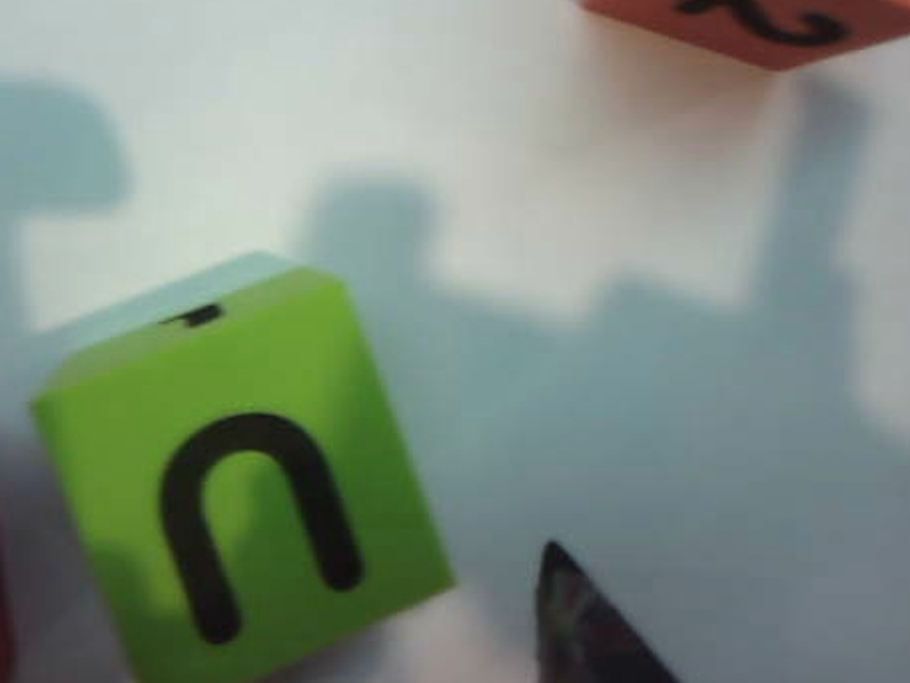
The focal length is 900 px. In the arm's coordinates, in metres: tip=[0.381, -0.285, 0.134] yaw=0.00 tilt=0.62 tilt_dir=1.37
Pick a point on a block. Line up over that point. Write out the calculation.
Block: at (224, 440)
Where the gripper would land: (246, 491)
Gap right in the picture: about -0.004 m
Gap up in the picture: about 0.007 m
Picture right, in the arm's axes = (cos(yaw), sin(yaw)) = (cos(0.00), sin(0.00)) = (1.000, 0.000)
Picture up, in the arm's axes = (-sin(yaw), cos(yaw)) = (0.000, 1.000)
Move = gap right * picture right + gap up * picture up = -0.004 * (1.000, 0.000) + 0.007 * (0.000, 1.000) = (-0.004, 0.007) m
Target = tip + move = (0.381, -0.285) + (-0.004, 0.007) = (0.377, -0.278) m
Distance to move = sqrt((-0.004)^2 + 0.007^2) = 0.008 m
Lined up to begin with (within 0.02 m)? 0.008 < 0.02, so yes
